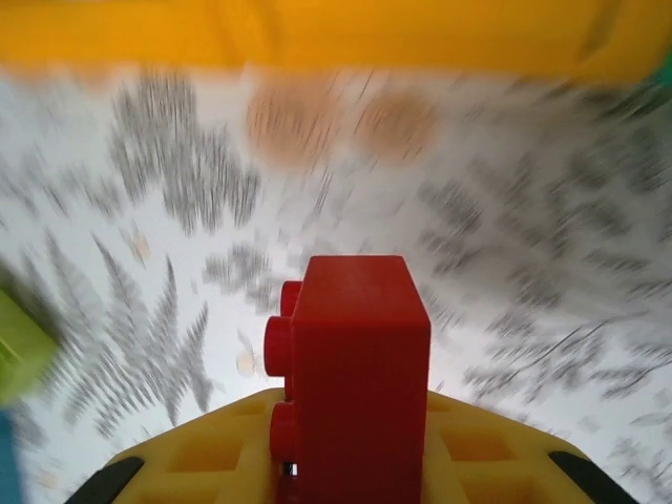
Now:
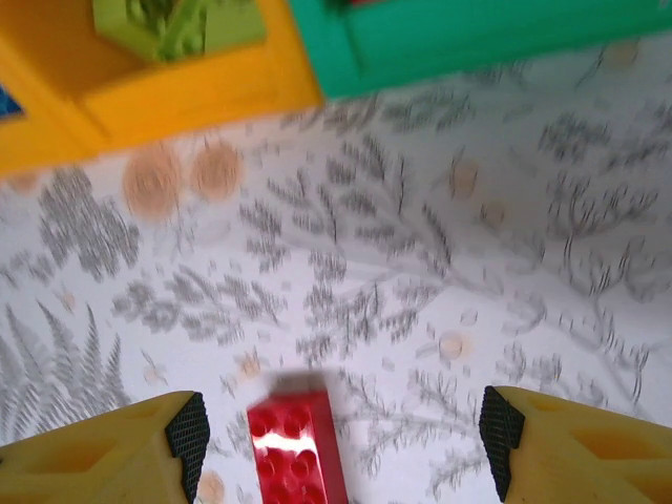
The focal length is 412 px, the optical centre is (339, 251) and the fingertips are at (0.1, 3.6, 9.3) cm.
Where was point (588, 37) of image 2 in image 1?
out of view
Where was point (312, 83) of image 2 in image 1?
[661, 46]
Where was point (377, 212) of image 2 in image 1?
[631, 236]
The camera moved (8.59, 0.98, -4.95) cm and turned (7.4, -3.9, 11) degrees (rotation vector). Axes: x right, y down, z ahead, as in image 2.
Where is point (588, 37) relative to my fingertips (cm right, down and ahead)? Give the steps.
Same point in image 1: out of view, so can't triangulate
Depth by eye ≈ 12.2 cm
Right of the camera ≈ 7.5 cm
Down from the camera ≈ -6.5 cm
Offset = (right, down, depth) − fingertips = (7.5, -6.5, 12.2) − (0.1, 3.6, 9.3) = (7.4, -10.1, 2.9) cm
Between the fingers? no
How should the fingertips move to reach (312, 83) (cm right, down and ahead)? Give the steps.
Same point in image 1: (661, 46)
Lens distortion: small
With the camera's turn undone = (661, 46) rotated by (-7.4, 3.9, -11) degrees = (645, 42)
Disparity in x = 645 − 312 = 333 px
Pixels from centre = 645 − 339 = 306 px
Depth = (focal length × move right − pixels from centre × move ahead) ÷ disparity = (412 × 8.59 − 306 × (-4.95)) ÷ 333 = (3539.08 − (-1514.7)) ÷ 333 = 5053.78 ÷ 333 = 15.2 cm
Right of the camera = (x − centre x) × depth ÷ focal length = (312 − 339) × 15.2 ÷ 412 = -1.0 cm
Down from the camera = (y − centre y) × depth ÷ focal length = (83 − 251) × 15.2 ÷ 412 = -6.2 cm
Offset = (right, down, depth) − fingertips = (-1.0, -6.2, 15.2) − (0.1, 3.6, 9.3) = (-1.1, -9.8, 5.9) cm
Between the fingers? no
